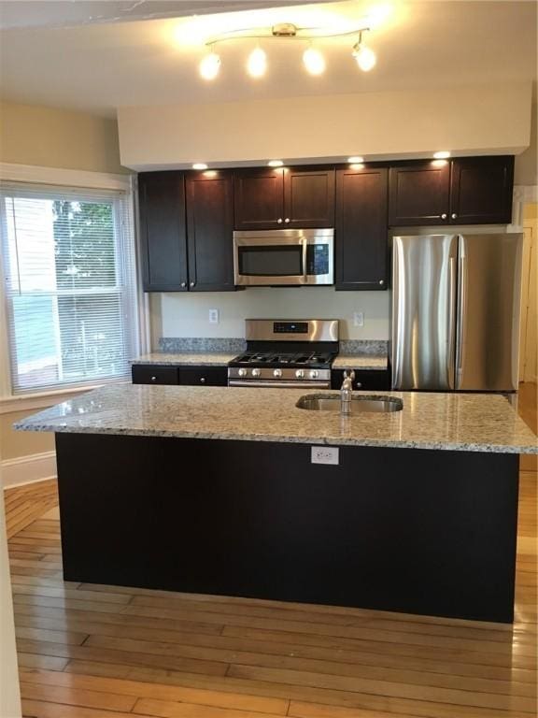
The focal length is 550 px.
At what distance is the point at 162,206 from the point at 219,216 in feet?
1.59

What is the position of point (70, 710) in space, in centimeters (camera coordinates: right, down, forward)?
(-70, 124, 195)

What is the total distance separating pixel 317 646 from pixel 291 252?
109 inches

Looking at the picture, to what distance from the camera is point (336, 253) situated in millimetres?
4164

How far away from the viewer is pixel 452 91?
3668 millimetres

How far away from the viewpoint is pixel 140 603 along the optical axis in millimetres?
2602

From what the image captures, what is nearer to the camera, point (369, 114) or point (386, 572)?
point (386, 572)

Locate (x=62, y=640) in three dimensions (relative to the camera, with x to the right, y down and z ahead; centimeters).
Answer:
(-87, 119, 234)

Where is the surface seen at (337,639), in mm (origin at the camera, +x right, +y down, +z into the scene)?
(286, 1167, 2309)

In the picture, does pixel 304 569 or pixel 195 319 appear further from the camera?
pixel 195 319

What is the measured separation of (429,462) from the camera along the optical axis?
235 cm

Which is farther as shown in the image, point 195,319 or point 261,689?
point 195,319

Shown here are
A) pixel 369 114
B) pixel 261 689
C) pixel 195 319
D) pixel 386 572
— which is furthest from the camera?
pixel 195 319

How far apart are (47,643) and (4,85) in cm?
330

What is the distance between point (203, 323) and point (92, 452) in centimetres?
229

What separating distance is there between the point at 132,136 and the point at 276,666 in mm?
3579

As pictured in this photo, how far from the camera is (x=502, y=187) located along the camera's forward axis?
3914 millimetres

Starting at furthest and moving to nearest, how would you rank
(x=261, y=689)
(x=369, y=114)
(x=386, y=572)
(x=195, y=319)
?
(x=195, y=319)
(x=369, y=114)
(x=386, y=572)
(x=261, y=689)

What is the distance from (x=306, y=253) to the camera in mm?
4164

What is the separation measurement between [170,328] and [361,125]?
2274 millimetres

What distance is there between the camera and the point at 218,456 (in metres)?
2.54

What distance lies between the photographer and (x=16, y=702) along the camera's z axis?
1107 millimetres

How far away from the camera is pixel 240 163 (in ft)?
13.3
